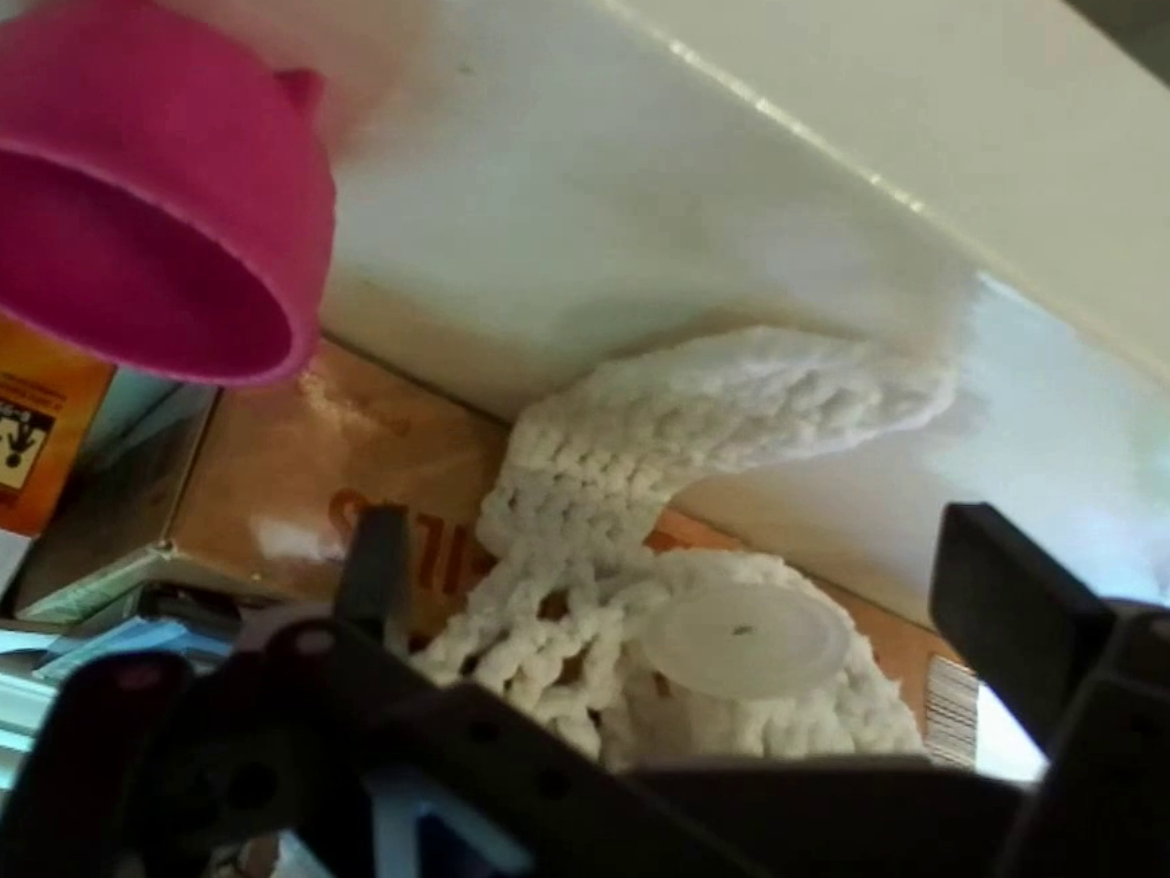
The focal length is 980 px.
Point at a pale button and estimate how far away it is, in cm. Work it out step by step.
Location: (742, 642)
Edge pixels: (637, 633), (847, 650)
Span in pixels = √((847 − 637)² + (650 − 633)²) = 211 px
True span ≈ 3.6 cm
Distance from the camera = focal length × true span / span in pixels = 980 × 3.6 / 211 = 16.7 cm
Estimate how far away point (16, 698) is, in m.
0.450
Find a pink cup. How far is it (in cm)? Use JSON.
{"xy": [165, 105], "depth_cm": 11.6}
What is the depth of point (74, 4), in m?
0.124
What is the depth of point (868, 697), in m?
0.180
